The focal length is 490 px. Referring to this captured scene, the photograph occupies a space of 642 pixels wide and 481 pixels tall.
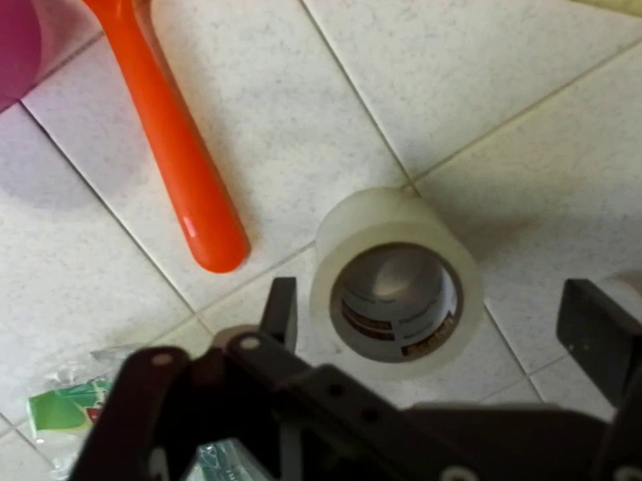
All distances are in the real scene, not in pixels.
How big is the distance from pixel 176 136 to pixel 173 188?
20 millimetres

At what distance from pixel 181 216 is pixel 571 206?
15.6 cm

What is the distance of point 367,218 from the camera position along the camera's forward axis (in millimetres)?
159

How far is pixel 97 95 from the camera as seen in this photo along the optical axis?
18.6cm

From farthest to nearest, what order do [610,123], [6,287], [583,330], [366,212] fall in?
[6,287] → [610,123] → [366,212] → [583,330]

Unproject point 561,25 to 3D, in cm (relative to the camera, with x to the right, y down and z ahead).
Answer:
(8.7, -7.8, 17.5)

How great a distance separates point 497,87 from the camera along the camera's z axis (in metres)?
0.18

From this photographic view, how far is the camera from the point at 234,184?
19.6 cm

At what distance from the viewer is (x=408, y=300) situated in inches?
7.78

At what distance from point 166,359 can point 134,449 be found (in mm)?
26

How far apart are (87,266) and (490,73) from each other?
179 millimetres

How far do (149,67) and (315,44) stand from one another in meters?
0.06

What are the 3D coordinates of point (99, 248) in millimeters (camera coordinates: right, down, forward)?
(-92, 3, 206)

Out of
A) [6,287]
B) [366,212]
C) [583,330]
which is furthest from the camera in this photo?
[6,287]

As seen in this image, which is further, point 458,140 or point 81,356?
point 81,356

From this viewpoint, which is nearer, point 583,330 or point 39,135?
point 583,330

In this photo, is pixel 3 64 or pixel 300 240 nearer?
pixel 3 64

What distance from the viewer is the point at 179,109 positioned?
18.2 cm

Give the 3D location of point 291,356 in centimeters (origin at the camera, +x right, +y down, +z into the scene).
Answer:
(-0.7, 2.6, 11.1)

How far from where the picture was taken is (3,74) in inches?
6.13

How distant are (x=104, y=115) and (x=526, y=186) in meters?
0.17

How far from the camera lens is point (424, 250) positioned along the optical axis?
15.3cm

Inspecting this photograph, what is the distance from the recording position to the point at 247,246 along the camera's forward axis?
0.20 meters
